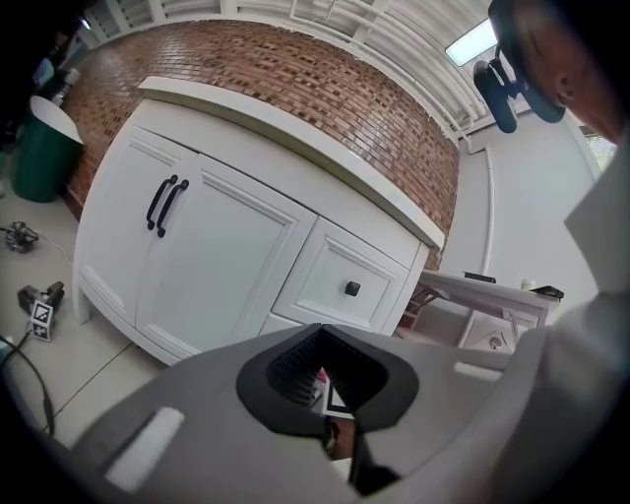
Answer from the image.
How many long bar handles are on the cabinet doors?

There are two long bar handles on the cabinet doors.

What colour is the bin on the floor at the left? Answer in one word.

Green

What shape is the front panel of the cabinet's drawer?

Rectangular

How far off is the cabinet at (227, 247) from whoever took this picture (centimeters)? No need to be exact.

about 26 centimeters

